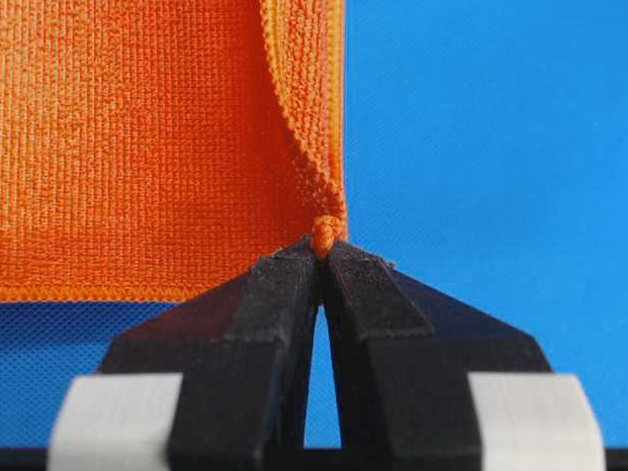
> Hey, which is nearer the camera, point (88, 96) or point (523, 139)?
Point (88, 96).
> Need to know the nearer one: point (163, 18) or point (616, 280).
Point (163, 18).
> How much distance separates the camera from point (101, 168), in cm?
18.7 cm.
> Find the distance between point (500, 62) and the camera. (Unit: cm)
24.3 cm.
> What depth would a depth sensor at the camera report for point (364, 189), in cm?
22.1 cm.
